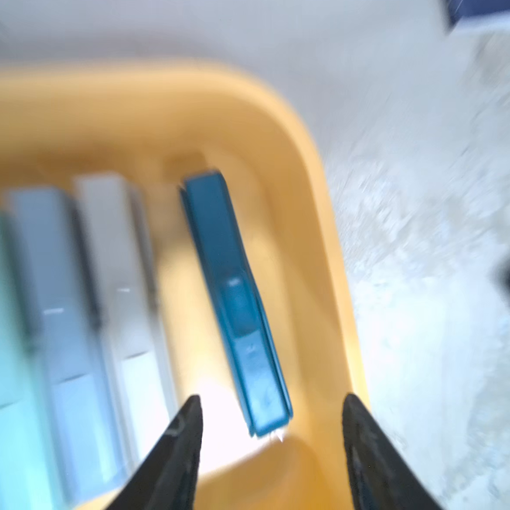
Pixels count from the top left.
What would it take, sideways and vertically, for the arm to point at the storage box near (300, 168)?
1.0 cm right; 5.4 cm up

side-to-side offset of the teal pruning pliers near (232, 299) from fingertips
2.6 cm left

Is the storage box near (300, 168) beyond where the jaws end up after a 3.5 cm advance along their pointing direction?
yes

The teal pruning pliers near (232, 299): still ahead of the fingertips after they advance 14 cm in the direction they face?
no

